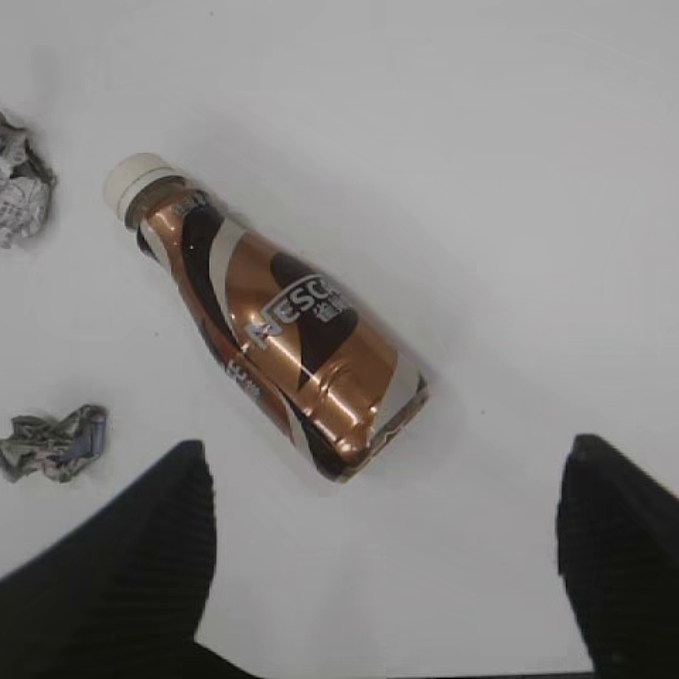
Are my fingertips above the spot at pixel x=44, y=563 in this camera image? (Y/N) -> Y
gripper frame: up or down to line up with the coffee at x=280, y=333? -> down
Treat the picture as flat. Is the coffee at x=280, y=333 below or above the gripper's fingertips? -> above
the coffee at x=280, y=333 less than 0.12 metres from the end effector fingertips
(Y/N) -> N
